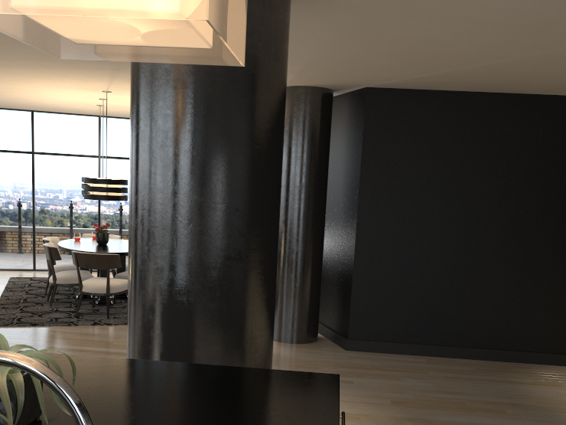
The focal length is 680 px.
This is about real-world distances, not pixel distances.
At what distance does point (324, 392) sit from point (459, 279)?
205 inches

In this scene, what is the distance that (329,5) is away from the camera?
405 centimetres

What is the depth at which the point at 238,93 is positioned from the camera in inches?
135

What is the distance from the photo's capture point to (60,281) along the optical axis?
860cm

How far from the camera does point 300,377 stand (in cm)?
228

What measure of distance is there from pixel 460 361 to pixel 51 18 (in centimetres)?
612

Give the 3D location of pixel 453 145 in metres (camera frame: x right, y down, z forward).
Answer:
(1.73, -0.66, 7.00)

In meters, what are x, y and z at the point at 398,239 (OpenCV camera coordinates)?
(1.21, 0.28, 7.08)

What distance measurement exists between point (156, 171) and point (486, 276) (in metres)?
4.67

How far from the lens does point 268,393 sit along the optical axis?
207 centimetres

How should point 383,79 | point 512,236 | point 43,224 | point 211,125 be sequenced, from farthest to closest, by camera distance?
point 43,224 > point 512,236 > point 383,79 > point 211,125

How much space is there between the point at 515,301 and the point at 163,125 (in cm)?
494

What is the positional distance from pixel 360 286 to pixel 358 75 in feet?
7.05

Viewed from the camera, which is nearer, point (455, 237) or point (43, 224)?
point (455, 237)

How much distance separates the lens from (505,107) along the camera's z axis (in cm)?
695

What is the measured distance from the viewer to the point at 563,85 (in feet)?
20.8

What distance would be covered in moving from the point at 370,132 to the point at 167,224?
162 inches

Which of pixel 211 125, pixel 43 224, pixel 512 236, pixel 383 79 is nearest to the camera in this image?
pixel 211 125

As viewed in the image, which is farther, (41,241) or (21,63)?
(41,241)

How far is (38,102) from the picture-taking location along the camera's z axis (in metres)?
10.5

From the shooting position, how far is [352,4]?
401 centimetres

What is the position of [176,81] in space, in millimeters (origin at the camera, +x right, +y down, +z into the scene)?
(-504, -610, 3303)

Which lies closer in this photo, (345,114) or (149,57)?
(149,57)
